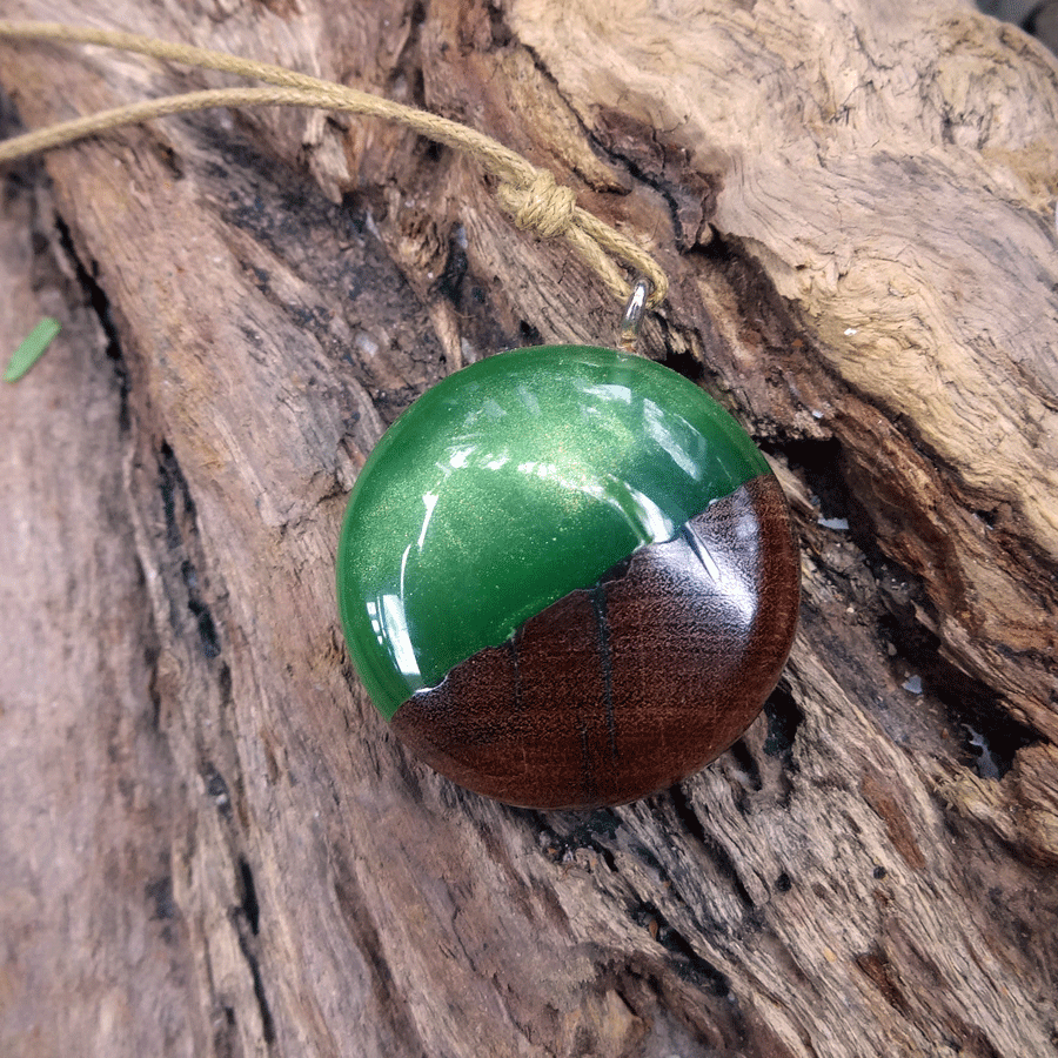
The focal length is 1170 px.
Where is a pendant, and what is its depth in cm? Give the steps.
Position in the image: (567, 578)
Edges: (454, 374), (680, 776)
Apparent size = sqrt((680 - 454)**2 + (776 - 374)**2) = 461 px
Physical size ~ 3.6 cm
Depth = focal length * physical size / apparent size = 1170 * 3.6 / 461 = 9.1 cm
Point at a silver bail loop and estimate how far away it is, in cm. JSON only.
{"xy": [634, 315], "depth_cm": 10.4}
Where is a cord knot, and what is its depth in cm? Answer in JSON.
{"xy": [540, 205], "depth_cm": 10.1}
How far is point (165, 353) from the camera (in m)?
0.120
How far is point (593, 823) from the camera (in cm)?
10.6
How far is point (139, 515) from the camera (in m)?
0.119
